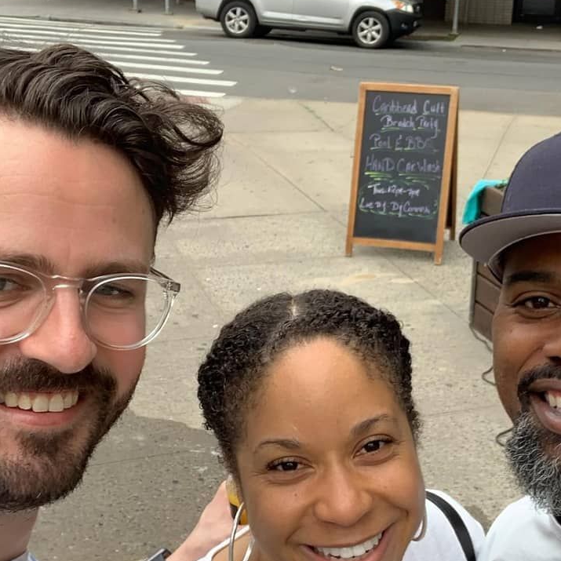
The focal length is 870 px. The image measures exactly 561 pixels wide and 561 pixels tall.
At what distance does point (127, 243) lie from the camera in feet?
5.28

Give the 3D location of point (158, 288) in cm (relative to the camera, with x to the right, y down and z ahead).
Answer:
(-91, 6, 658)

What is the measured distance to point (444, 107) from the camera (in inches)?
279

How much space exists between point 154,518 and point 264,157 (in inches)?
260

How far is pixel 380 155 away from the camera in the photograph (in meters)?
7.16

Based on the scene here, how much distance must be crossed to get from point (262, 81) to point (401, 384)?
1327 cm

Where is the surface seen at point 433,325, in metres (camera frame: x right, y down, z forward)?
(1.05, 0.31, 5.92)

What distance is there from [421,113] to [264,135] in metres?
4.15

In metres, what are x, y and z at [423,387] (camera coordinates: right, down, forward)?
(0.84, 0.63, 5.10)

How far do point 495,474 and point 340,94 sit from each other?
33.0 ft

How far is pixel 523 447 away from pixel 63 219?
0.99 m

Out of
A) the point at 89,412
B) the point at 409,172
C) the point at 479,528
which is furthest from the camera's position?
the point at 409,172

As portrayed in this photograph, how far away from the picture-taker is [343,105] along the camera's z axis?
1275 centimetres

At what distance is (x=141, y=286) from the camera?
1647mm

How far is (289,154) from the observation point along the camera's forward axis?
33.5 feet

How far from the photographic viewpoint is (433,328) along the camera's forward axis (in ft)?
19.3

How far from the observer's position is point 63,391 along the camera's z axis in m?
1.47

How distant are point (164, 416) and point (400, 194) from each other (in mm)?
3157

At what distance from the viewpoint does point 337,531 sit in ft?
5.08

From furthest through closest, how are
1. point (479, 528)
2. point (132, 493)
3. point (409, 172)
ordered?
point (409, 172) > point (132, 493) > point (479, 528)

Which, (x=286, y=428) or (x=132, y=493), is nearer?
(x=286, y=428)

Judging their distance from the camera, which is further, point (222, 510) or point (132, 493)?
point (132, 493)

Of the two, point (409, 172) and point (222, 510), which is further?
point (409, 172)
